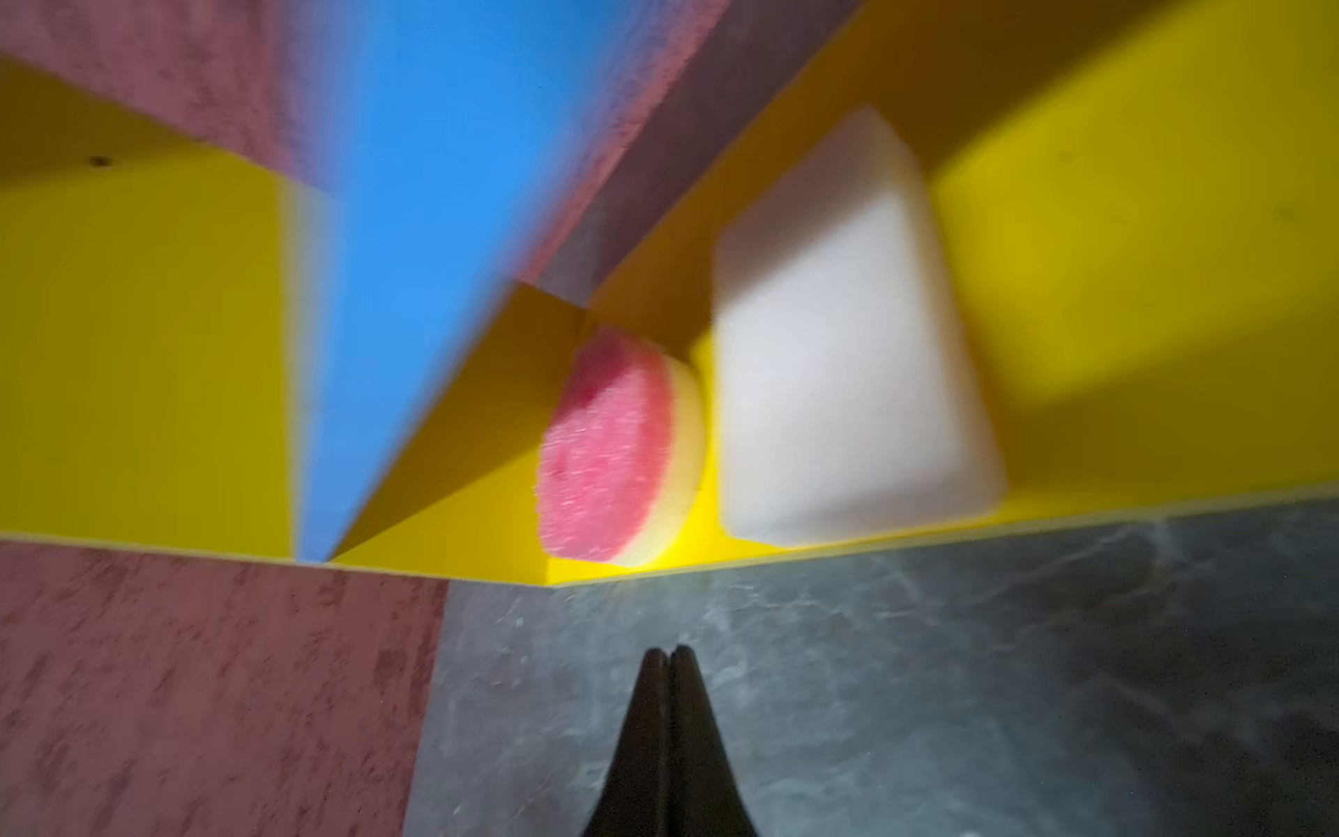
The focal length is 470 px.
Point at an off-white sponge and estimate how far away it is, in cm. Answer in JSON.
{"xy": [849, 347], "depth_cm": 12.2}
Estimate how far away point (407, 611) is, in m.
0.567
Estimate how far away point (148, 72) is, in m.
0.401
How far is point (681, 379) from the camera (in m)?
0.207
